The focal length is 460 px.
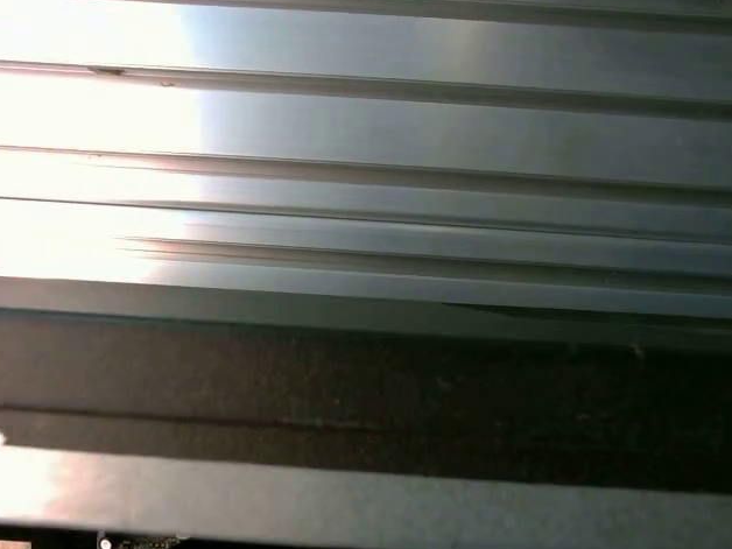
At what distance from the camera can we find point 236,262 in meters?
0.22

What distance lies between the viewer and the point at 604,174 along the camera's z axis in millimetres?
209

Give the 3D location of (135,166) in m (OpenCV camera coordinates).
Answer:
(-0.109, -0.051, 0.218)

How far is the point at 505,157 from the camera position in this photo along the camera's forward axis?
211 millimetres

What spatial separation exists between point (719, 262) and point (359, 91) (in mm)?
181

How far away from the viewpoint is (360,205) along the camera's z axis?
8.49 inches

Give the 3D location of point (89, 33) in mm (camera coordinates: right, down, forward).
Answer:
(-128, -112, 213)

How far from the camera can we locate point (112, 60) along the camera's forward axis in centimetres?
21.4

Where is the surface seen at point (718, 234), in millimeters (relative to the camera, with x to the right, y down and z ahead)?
(159, -18, 205)

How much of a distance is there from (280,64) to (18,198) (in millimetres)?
141

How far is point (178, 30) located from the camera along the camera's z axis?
0.21 meters

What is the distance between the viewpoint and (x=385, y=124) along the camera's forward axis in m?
0.21

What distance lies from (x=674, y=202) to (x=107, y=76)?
268 mm

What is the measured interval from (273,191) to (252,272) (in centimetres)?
3.9

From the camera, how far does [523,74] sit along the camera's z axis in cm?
20.9

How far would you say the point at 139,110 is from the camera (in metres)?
0.21

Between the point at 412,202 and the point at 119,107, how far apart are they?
0.472ft

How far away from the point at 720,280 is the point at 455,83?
0.15 meters
